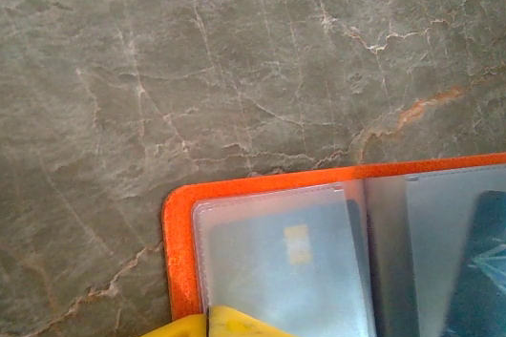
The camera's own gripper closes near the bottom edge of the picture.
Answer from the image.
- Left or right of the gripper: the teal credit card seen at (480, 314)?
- Hmm, right.
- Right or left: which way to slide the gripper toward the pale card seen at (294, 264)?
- Right for the pale card seen at (294, 264).
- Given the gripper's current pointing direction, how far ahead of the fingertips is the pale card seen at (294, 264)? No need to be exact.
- Something like 0.02 m.
